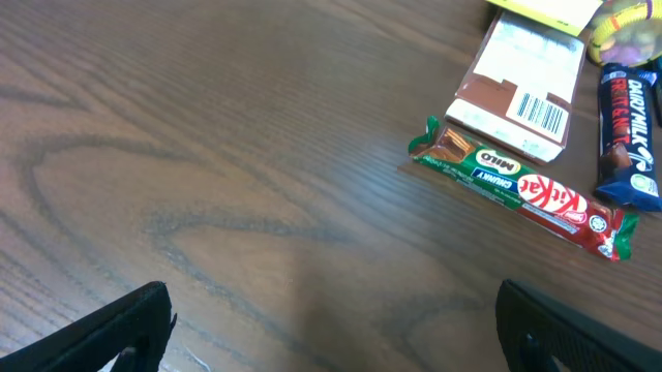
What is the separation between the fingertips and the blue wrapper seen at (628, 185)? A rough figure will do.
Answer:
Roughly 22 cm.
